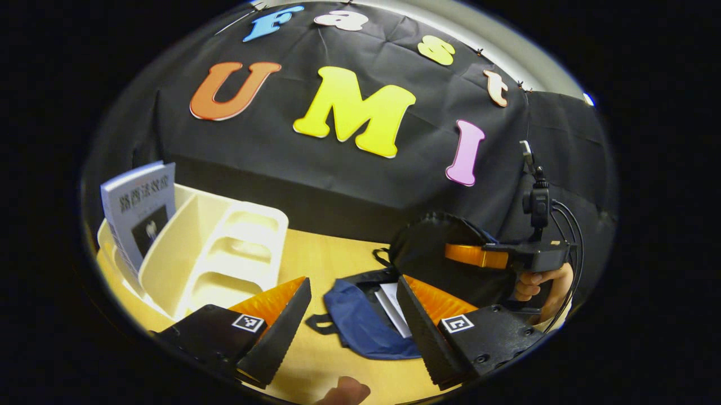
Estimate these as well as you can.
Of the surface at (387, 167) and the surface at (410, 286), the camera is closer to the surface at (410, 286).
Along the optical axis, the surface at (311, 205) is offset behind the surface at (256, 170) by 9.6 centimeters.
The camera is separated from the surface at (502, 212) by 58.8 centimeters.
Of the surface at (396, 100) and the surface at (344, 320), the one sitting further away is the surface at (396, 100).
Between the surface at (396, 100) and the surface at (410, 286), the distance is 63.8 centimeters.
